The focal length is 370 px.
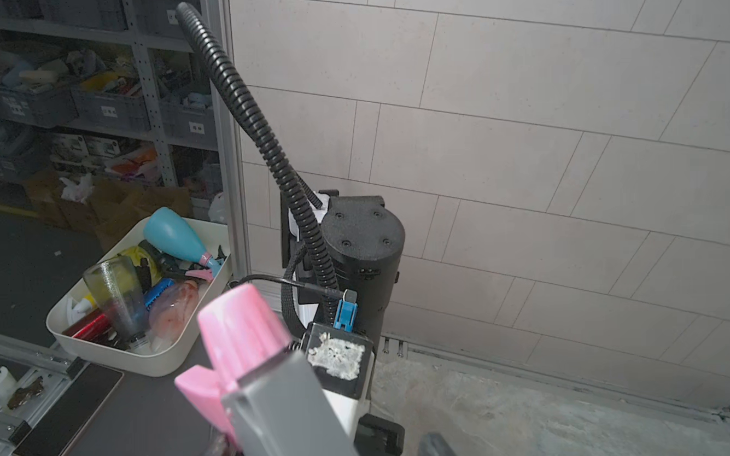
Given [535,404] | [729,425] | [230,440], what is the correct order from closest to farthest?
[230,440]
[535,404]
[729,425]

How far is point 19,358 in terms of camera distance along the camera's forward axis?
1.962ft

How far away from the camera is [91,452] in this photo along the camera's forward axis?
0.52 metres

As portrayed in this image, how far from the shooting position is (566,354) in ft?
2.65

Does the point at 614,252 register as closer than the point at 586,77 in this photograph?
No

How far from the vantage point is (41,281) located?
1.71m

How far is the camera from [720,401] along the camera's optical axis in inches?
31.69

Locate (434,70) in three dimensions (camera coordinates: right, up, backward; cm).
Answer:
(9.7, 21.1, -55.5)

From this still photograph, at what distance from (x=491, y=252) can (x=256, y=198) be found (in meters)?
0.46

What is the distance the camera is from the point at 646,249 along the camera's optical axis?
658 millimetres

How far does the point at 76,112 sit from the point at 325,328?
2.49m

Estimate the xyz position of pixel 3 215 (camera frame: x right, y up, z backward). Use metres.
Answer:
(-2.269, 0.076, -2.057)

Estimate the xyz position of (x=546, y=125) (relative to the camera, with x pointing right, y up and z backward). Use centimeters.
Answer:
(26.0, 13.8, -57.7)

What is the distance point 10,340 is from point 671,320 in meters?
1.22

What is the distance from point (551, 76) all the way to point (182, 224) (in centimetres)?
73.0

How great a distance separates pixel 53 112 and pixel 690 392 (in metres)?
2.74

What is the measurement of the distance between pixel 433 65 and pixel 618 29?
0.22 metres

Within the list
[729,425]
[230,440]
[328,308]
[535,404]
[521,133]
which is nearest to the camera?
[230,440]

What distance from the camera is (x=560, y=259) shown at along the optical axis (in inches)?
27.27

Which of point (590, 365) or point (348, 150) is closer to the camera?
point (348, 150)

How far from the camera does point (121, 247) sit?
0.77 metres

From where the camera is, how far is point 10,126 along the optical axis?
217.7 cm

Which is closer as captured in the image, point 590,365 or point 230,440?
point 230,440
